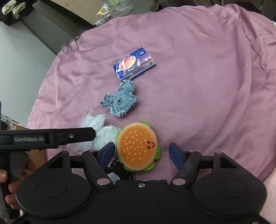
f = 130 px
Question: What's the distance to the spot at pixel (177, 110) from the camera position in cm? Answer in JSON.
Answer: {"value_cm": 17.4}

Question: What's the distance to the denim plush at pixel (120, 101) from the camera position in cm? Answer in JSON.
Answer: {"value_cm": 19.7}

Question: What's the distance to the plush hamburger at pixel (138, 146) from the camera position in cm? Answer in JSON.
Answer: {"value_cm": 14.2}

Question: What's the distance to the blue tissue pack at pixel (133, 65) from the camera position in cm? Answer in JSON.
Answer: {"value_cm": 21.9}

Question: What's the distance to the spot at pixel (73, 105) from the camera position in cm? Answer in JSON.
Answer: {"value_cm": 28.1}

